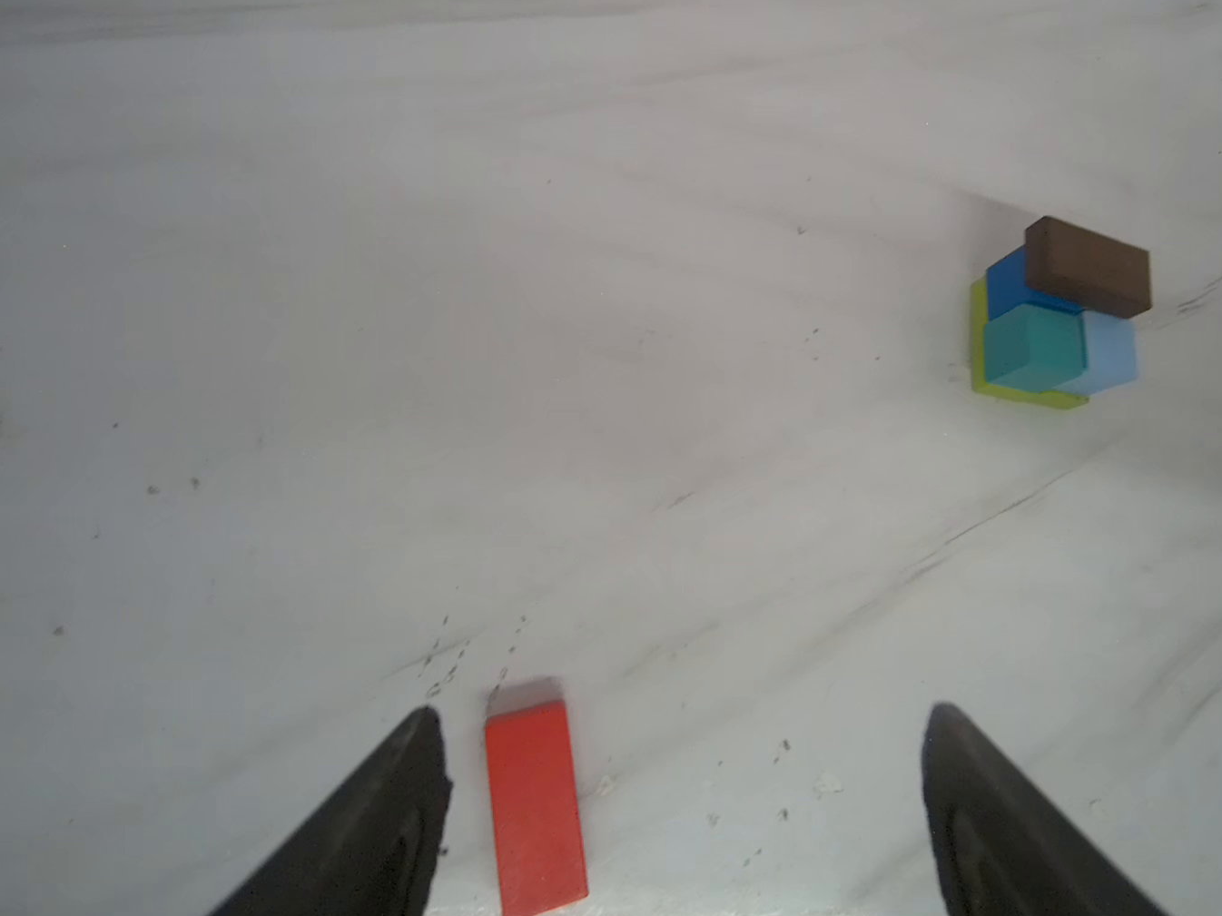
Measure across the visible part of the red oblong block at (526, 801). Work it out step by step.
True span ≈ 3.1 cm
Opposite edges: (490, 805), (578, 796)
Span in the image = √((578 − 490)² + (805 − 796)²) = 88 px
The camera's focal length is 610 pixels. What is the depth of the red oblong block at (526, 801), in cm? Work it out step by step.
Depth = focal length × true span ÷ span in the image = 610 × 3.1 ÷ 88 = 21.5 cm
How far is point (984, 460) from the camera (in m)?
0.32
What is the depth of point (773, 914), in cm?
24.3
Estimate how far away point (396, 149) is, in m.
0.28
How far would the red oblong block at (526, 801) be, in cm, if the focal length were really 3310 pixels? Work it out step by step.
Depth = focal length × true span ÷ span in the image = 3310 × 3.1 ÷ 88 = 116.6 cm
